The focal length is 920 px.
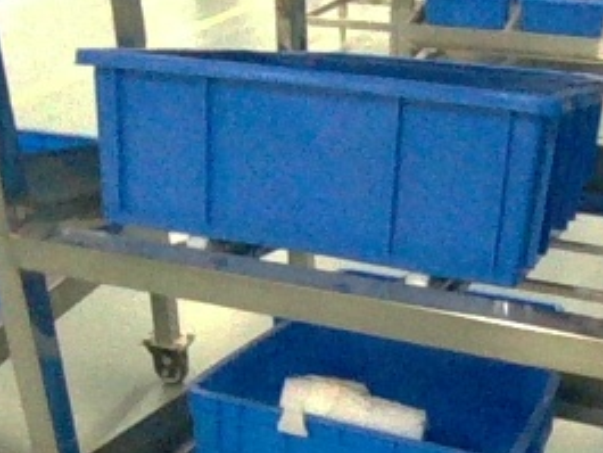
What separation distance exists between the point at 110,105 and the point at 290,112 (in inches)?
7.68

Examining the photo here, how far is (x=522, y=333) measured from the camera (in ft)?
2.497

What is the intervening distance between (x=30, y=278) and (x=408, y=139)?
44.4 cm

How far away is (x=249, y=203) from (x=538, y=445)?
494 mm

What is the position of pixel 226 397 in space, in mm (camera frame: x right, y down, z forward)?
(-89, 208, 1109)

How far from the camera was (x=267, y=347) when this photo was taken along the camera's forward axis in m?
1.275

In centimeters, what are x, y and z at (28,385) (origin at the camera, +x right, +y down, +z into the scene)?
(-30.2, 18.0, 104.5)

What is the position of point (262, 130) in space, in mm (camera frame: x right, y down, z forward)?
(-33, -86, 879)

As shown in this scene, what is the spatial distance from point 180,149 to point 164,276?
0.125m

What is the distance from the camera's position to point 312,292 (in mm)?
830

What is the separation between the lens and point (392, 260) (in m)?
0.853

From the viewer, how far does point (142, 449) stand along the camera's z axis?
49.84 inches

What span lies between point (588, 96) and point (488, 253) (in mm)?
218

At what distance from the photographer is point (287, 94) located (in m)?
0.860

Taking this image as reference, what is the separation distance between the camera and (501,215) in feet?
2.628

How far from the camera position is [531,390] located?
1218 mm

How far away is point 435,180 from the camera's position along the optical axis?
0.819 metres
